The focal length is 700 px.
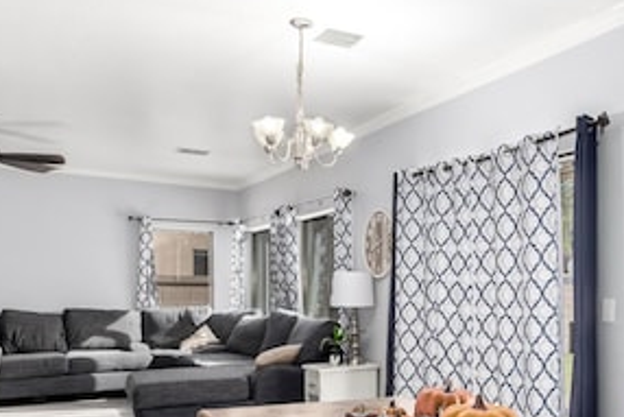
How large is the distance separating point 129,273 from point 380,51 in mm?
5677

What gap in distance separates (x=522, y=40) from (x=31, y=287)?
661 cm

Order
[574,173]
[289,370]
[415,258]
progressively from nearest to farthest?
[574,173] → [415,258] → [289,370]

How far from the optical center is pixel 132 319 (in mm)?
8419

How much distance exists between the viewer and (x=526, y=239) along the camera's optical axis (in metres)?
3.72

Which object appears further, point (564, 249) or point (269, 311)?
point (269, 311)

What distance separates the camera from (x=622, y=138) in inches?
128

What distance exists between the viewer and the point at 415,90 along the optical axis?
4.96 m

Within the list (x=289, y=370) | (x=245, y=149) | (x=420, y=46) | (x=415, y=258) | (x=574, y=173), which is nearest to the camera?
(x=574, y=173)

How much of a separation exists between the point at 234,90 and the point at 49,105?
1621 mm

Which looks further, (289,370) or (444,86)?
(289,370)

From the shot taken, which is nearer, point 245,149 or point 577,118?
point 577,118

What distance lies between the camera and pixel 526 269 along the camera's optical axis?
3.70m

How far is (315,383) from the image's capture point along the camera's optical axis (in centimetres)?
551

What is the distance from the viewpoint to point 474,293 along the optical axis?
4.18 metres

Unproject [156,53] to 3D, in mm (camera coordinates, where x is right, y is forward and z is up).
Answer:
(-893, 4561, 907)

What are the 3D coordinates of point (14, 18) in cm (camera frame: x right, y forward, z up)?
(-151, 414, 97)

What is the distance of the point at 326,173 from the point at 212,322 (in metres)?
2.68

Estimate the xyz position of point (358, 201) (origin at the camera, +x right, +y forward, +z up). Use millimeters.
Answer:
(414, 5966, 47)

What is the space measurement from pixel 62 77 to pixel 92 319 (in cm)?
378

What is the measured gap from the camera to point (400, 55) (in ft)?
14.0

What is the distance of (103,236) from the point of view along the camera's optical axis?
351 inches

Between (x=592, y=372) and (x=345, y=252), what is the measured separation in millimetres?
3088
